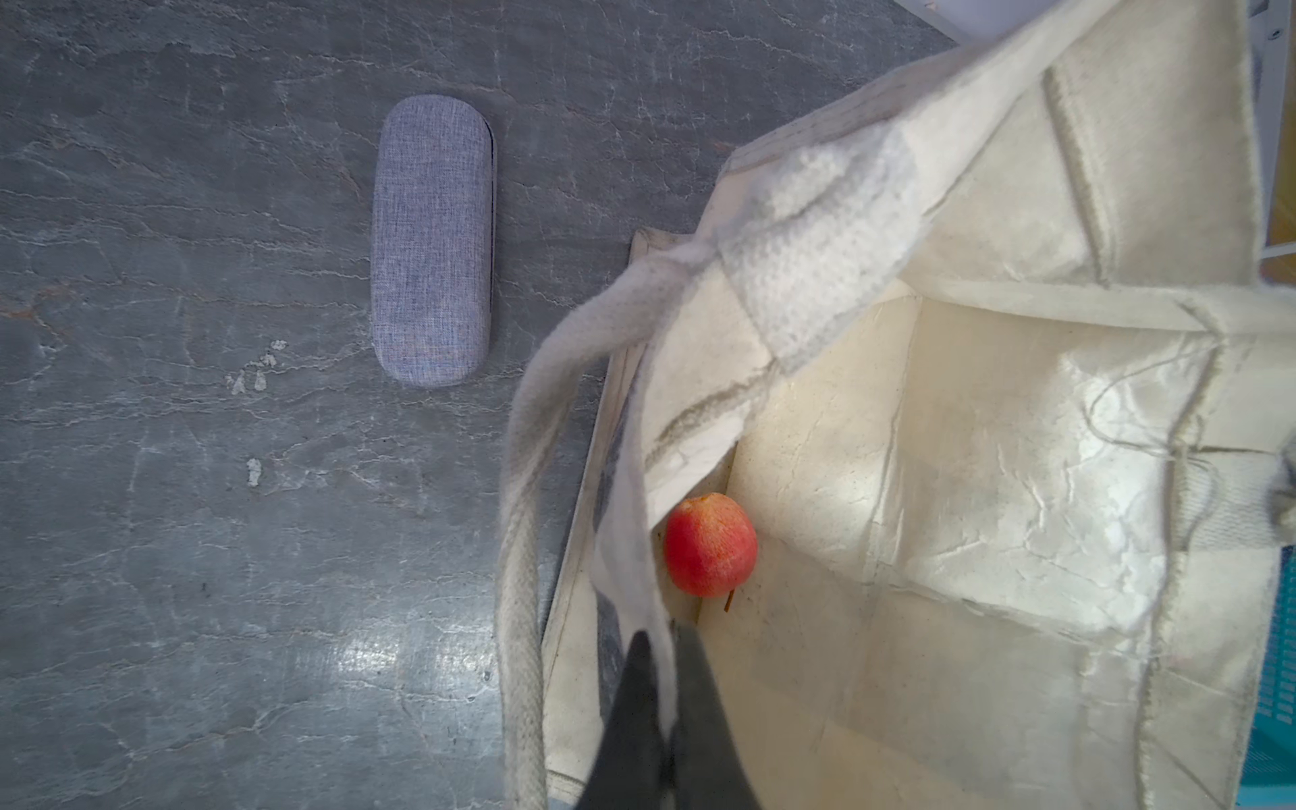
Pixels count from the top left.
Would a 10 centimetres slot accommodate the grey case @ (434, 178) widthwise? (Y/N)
Y
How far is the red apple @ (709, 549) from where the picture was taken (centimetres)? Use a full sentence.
The range from the camera to the red apple @ (709, 549) is 28.1 centimetres.
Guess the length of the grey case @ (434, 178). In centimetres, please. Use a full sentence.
Judging from the image, the grey case @ (434, 178) is about 15.9 centimetres long.
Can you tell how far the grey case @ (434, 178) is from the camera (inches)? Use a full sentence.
Measured from the camera, the grey case @ (434, 178) is 10.2 inches away.
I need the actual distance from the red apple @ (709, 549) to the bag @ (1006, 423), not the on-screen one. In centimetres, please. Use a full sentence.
The vector from the red apple @ (709, 549) to the bag @ (1006, 423) has a length of 17.3 centimetres.
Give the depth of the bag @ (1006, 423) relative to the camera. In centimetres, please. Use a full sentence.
The bag @ (1006, 423) appears at a camera distance of 23.5 centimetres.
